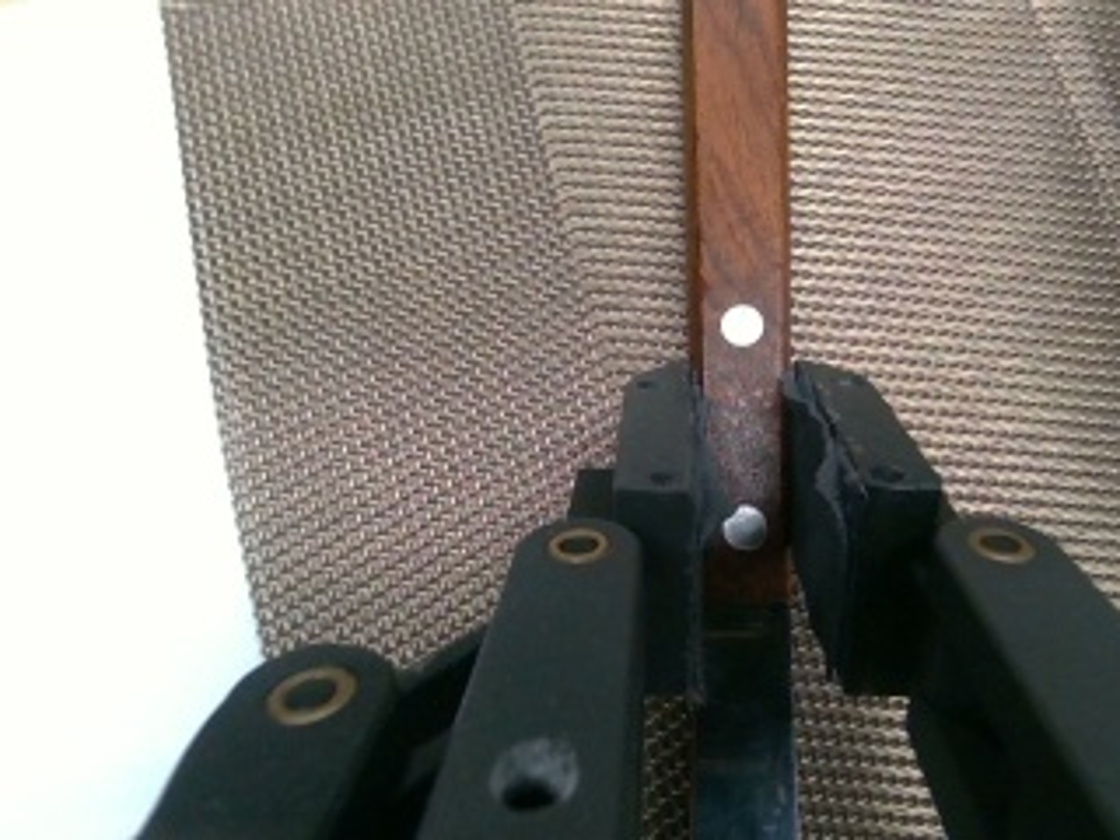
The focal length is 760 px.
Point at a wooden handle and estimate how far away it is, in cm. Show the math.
Position in the image: (740, 278)
Opposite edges: (692, 303), (786, 301)
Size in the image = sqrt((786 - 692)^2 + (303 - 301)^2) = 94 px
True size: about 1.2 cm
Distance from the camera = focal length * true size / size in the image = 760 * 1.2 / 94 = 9.7 cm
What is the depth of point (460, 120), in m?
0.12
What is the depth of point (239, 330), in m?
0.12
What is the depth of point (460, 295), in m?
0.12
